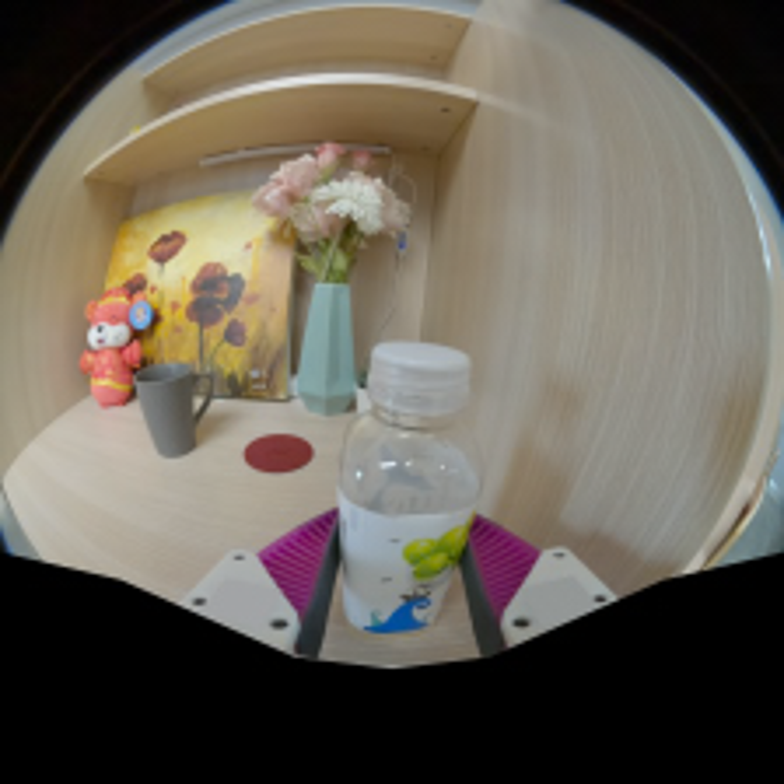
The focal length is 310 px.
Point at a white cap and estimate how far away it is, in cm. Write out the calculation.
Position in the image: (421, 379)
Endpoints: (369, 379), (467, 379)
Size in pixels = 467 − 369 = 98 px
True size ≈ 3.5 cm
Depth = focal length × true size ÷ size in pixels = 310 × 3.5 ÷ 98 = 11.1 cm
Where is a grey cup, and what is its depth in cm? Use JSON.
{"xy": [166, 393], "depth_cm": 27.4}
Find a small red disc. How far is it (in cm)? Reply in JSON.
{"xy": [271, 453], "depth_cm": 35.6}
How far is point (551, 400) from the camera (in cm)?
18.3
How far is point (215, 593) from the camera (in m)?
0.067
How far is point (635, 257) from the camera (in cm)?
10.1
